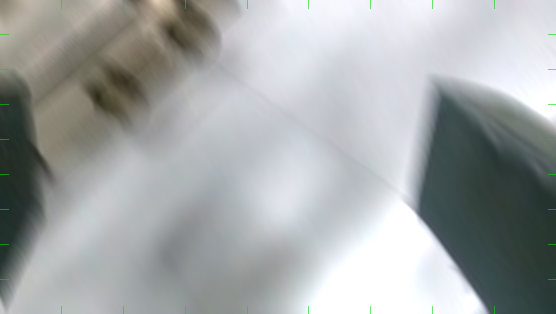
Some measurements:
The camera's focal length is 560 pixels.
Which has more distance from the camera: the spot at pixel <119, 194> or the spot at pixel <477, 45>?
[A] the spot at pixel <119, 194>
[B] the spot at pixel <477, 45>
[B] the spot at pixel <477, 45>
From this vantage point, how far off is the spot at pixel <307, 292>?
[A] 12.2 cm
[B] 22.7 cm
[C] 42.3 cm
[A] 12.2 cm
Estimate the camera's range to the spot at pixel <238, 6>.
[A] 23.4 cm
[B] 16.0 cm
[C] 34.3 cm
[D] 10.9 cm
[B] 16.0 cm
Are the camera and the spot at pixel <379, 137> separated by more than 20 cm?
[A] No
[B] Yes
[A] No
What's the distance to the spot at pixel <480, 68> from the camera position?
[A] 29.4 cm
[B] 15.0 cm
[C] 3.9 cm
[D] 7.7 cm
[B] 15.0 cm
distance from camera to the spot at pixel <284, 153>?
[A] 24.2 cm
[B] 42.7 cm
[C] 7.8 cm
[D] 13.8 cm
[D] 13.8 cm
